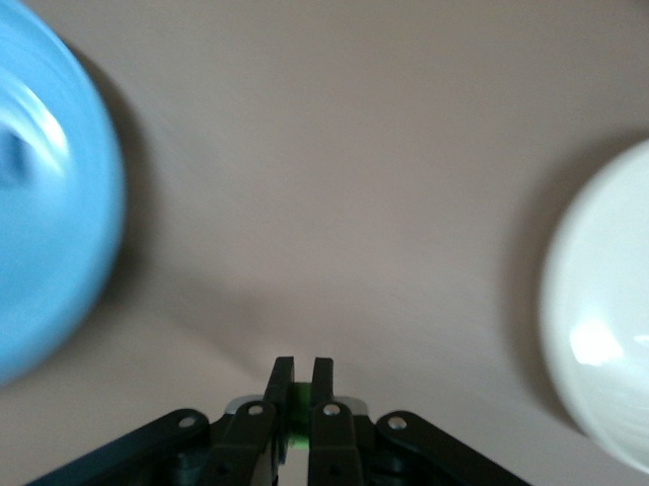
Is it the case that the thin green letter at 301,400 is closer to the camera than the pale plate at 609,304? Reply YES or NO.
YES
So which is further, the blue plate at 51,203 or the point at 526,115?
The point at 526,115 is further away.
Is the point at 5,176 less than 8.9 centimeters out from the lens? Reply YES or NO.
NO
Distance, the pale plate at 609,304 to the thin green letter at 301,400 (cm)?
19.9 centimeters
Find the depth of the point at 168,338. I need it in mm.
212 millimeters.
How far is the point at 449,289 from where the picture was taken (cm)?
Roughly 22.9 centimeters from the viewpoint.
